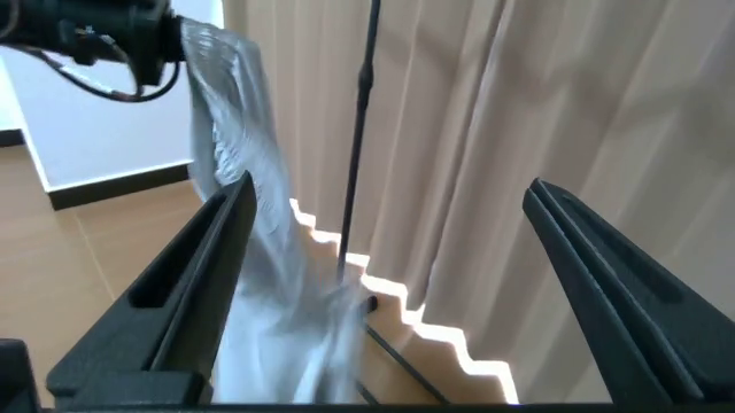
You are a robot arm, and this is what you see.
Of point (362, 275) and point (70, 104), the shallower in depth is point (362, 275).
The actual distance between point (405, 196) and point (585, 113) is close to 20.1in.
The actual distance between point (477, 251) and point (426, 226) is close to 6.5in.
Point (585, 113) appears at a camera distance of 27.7in.
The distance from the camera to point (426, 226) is 43.2in.
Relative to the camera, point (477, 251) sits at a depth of 39.6in.
